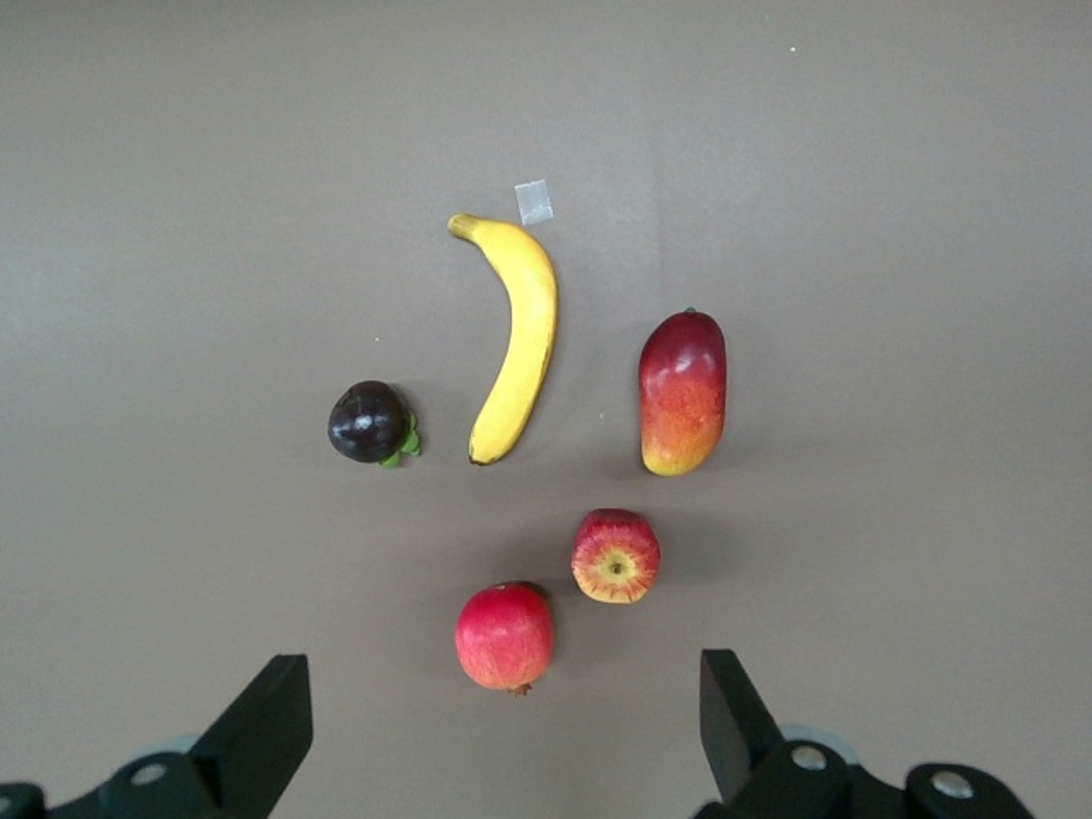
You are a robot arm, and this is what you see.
If y counts upward from the bottom of the image, does max(y of the apple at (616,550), y of the dark purple fruit at (372,425)) equal the y of the apple?
[a] yes [b] no
b
Of the apple or the dark purple fruit at (372,425), which would a right-moving sweep hit last?
[a] the dark purple fruit [b] the apple
b
If the apple is nudged a bit to the right in the camera view, does the horizontal gap between it and the dark purple fruit at (372,425) shrink?
[a] yes [b] no
b
Using top-left origin pixel coordinates, which of the apple or the banana has the minimum vertical coordinate?
[a] the banana [b] the apple
a
